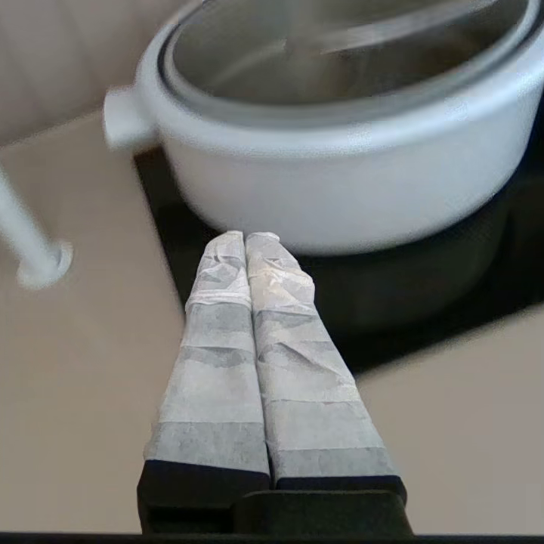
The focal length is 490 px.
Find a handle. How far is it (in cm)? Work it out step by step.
Position in the image: (127, 123)
Endpoints: (121, 88), (134, 151)
Size in the image = √((134 − 121)² + (151 − 88)²) = 64 px
Real size ≈ 5.8 cm
Depth = focal length × real size / size in the image = 490 × 5.8 / 64 = 44.4 cm
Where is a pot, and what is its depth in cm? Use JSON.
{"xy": [355, 182], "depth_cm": 33.1}
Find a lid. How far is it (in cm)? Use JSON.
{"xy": [254, 80], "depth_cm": 52.5}
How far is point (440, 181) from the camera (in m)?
0.340
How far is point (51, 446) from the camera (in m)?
0.351
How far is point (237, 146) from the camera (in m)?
0.333
